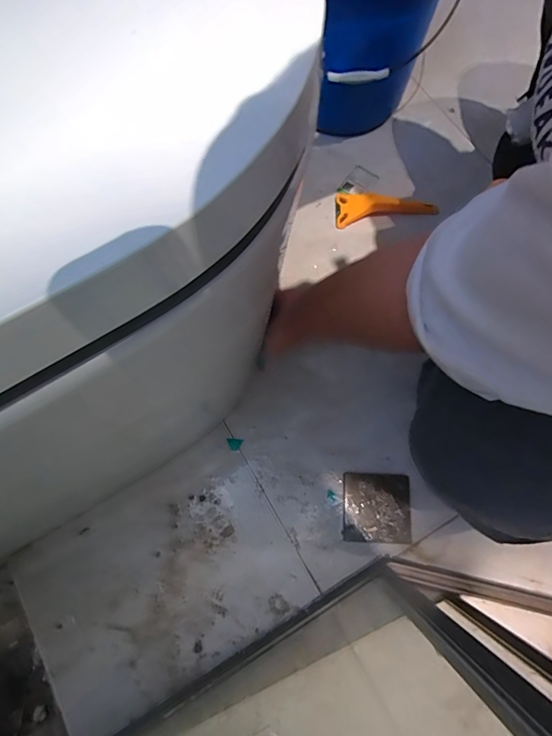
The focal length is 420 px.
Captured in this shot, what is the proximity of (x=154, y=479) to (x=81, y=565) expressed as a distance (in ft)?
0.480

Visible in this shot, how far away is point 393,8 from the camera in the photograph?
54.2 cm

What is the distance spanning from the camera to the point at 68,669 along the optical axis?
538 mm

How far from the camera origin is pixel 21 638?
561 mm

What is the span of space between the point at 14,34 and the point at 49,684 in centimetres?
81.3

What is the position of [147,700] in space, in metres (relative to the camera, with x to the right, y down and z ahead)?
(-0.159, 0.411, 0.513)

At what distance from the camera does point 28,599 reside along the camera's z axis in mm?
561

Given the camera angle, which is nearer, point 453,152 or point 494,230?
point 494,230

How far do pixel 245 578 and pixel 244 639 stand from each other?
0.071 meters

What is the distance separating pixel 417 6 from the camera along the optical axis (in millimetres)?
555

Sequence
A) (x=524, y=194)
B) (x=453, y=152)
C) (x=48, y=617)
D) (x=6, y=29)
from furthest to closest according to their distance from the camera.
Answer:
(x=453, y=152) → (x=48, y=617) → (x=6, y=29) → (x=524, y=194)

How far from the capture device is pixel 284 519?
57.1cm

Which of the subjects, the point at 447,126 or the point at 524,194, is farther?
the point at 447,126

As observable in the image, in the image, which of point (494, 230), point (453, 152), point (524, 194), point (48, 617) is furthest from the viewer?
point (453, 152)

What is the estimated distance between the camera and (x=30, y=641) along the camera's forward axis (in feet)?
1.829

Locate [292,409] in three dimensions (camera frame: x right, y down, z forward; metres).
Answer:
(0.025, 0.061, 0.616)

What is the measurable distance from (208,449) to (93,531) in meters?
0.191

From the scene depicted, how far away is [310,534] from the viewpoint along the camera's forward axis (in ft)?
1.853

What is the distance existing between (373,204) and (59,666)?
0.796 metres

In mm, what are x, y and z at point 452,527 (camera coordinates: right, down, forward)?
(237, 214, 559)

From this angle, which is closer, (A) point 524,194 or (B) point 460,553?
(A) point 524,194

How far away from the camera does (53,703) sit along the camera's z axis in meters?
0.546

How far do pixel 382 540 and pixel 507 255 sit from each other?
453mm
